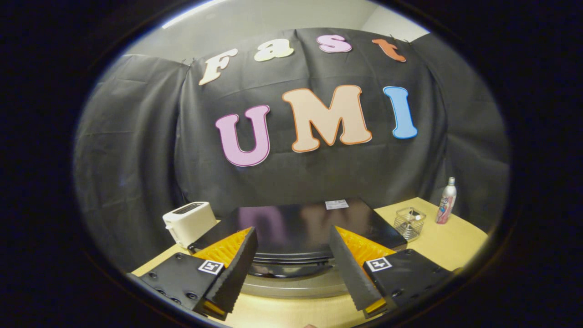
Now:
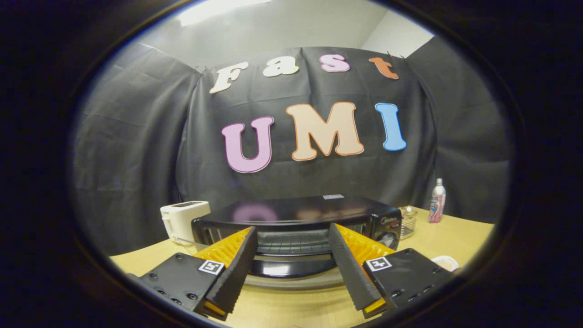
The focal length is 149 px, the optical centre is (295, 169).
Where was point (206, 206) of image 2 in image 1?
[207, 208]
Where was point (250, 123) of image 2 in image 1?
[244, 113]
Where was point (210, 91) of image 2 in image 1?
[200, 83]
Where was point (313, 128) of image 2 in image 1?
[314, 115]
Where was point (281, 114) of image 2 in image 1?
[277, 101]
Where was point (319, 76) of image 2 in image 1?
[317, 58]
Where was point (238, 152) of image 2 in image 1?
[235, 145]
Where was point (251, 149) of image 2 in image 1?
[248, 141]
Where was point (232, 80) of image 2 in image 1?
[221, 69]
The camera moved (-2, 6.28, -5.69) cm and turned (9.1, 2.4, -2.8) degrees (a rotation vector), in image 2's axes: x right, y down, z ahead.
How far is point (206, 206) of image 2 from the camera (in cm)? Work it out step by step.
Match in image 1: (207, 208)
Lens distortion: too large to triangulate
Depth ~ 53.2 cm
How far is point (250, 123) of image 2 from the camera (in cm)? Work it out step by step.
Match in image 1: (244, 113)
Lens distortion: too large to triangulate
Depth ~ 72.9 cm
